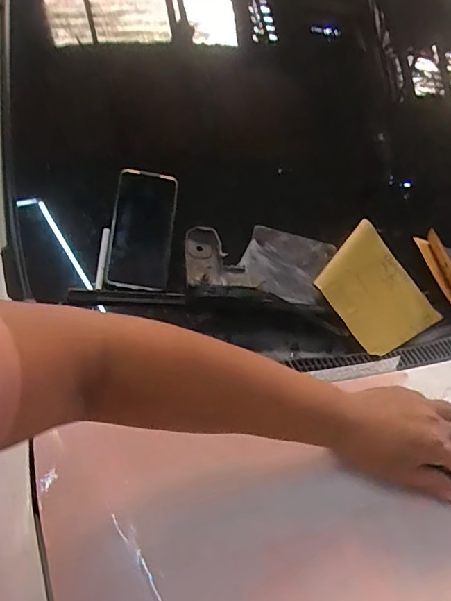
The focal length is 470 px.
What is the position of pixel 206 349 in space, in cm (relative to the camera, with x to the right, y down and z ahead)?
(-1.5, 3.8, 36.1)

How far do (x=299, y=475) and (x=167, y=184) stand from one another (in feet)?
1.291

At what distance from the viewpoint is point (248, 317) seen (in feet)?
1.946

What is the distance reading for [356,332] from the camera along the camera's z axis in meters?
0.601

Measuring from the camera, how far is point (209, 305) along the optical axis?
58.6 cm

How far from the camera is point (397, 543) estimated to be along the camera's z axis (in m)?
0.427

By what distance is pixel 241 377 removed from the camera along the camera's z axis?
14.53 inches

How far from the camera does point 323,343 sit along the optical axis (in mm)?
629

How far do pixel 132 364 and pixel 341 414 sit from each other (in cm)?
19.3

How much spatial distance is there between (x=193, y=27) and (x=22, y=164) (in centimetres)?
153.8

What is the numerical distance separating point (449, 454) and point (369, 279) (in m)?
0.278

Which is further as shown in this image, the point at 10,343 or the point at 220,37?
the point at 220,37

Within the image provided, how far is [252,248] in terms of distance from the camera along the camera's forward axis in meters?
0.652

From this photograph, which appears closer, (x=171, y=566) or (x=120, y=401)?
(x=120, y=401)

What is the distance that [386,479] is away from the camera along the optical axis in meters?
0.443

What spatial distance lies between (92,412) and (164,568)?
0.522ft

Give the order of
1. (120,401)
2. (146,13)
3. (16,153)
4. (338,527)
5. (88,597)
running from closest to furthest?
(120,401)
(88,597)
(338,527)
(16,153)
(146,13)

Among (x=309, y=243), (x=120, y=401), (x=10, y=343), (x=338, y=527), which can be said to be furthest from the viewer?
(x=309, y=243)

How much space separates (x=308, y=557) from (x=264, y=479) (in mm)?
74

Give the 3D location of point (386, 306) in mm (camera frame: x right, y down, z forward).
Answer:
(218, 9, 634)

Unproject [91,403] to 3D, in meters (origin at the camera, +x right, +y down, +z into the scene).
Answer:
(-0.093, 0.072, 0.325)

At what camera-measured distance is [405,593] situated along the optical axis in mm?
403
